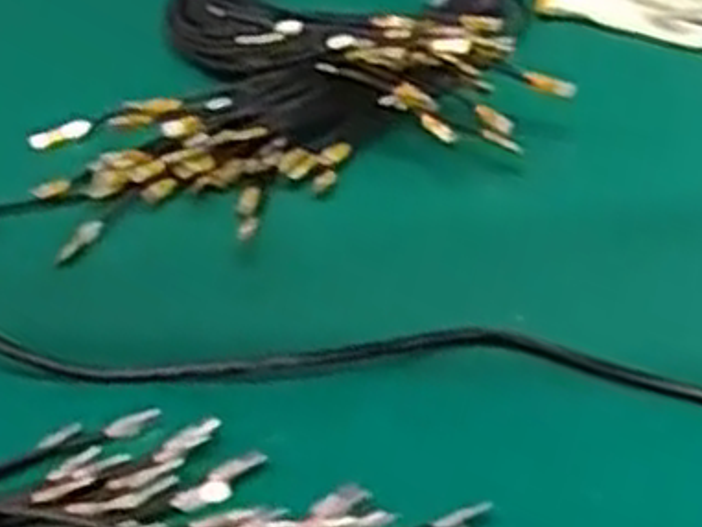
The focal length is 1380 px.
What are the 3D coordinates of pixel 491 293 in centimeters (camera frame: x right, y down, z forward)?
(7.3, 1.6, 72.1)

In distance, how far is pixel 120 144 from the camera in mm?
860

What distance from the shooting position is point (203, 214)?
0.791 meters

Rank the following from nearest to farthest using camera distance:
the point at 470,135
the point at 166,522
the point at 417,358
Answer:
the point at 166,522 → the point at 417,358 → the point at 470,135

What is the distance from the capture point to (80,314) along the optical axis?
70.8 cm

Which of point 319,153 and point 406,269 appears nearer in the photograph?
point 406,269

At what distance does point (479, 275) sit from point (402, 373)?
131 mm

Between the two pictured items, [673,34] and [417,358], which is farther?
[673,34]

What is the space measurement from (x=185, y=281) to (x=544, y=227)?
201 mm

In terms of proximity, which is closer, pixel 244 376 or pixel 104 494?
pixel 104 494

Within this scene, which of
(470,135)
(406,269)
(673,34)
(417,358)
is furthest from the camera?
(673,34)

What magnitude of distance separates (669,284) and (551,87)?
17.8 cm

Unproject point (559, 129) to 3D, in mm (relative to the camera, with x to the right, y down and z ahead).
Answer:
(126, -81, 836)

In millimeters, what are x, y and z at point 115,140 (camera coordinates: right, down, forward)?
(-147, -77, 861)

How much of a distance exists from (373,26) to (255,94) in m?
0.086

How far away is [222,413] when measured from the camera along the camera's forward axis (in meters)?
0.613

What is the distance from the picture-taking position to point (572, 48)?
95.4 centimetres

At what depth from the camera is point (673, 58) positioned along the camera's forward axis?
3.076 feet

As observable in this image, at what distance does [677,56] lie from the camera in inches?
36.86

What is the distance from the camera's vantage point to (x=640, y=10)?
1.003 meters

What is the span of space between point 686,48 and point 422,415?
463mm

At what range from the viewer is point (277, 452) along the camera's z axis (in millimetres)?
600

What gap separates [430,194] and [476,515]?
26.3cm
